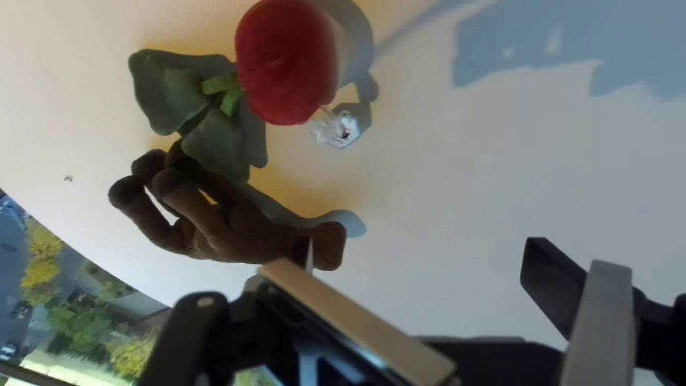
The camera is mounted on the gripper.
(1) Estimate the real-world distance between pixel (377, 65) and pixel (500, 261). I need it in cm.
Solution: 27.2
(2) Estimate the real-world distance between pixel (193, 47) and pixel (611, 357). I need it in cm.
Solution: 32.8
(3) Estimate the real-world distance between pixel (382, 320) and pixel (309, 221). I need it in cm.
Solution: 35.1
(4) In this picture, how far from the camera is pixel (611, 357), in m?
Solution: 0.078
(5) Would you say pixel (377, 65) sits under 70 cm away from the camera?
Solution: yes
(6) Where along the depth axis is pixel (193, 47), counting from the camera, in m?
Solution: 0.313
